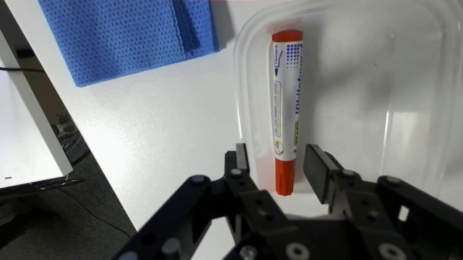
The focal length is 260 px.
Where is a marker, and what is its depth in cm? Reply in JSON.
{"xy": [287, 39], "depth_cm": 17.8}
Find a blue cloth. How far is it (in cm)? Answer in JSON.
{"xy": [123, 37], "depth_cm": 21.1}
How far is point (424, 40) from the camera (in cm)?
18.6
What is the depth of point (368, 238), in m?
0.081
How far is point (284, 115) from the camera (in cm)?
20.2
